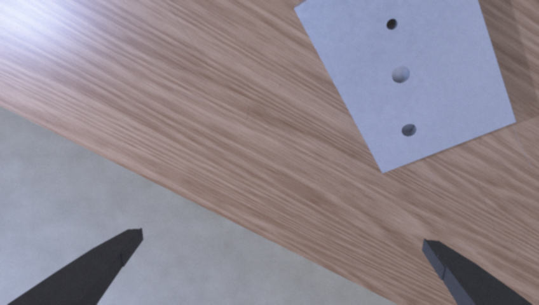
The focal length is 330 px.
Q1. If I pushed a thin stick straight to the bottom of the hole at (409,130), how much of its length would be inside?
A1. Roughly 0.9 cm.

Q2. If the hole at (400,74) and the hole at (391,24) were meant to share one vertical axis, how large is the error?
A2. Roughly 3.4 cm.

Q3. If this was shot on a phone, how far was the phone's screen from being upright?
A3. Roughly 58°.

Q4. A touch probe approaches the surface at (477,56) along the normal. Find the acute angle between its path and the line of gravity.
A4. Roughly 0°.

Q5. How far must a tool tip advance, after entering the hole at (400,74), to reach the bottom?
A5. Roughly 0.6 cm.

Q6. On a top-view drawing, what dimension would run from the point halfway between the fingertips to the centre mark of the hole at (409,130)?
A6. Roughly 8.1 cm.

